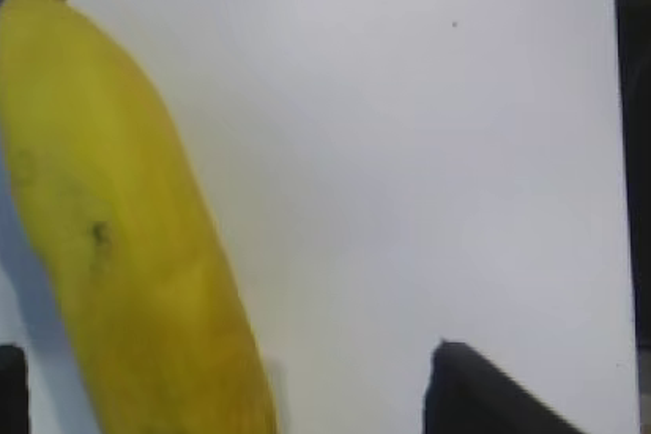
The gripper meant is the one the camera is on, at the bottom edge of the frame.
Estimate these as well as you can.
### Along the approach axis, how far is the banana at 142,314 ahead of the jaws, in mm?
18 millimetres.

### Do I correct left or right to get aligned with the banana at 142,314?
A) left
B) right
A) left

